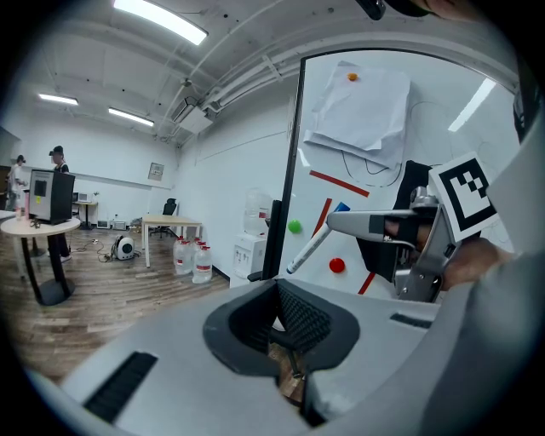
farther from camera (the surface at (245,131) vs the surface at (270,276)): The surface at (245,131).
the surface at (192,171) vs the surface at (298,152) closest: The surface at (298,152).
lens-to-surface at (290,318) distance: 0.079 m.
dist the surface at (354,193) to the surface at (192,171): 3.466 m.
range to the surface at (324,106): 0.248 m.
distance from the surface at (290,318) to the surface at (245,131): 2.271 m.
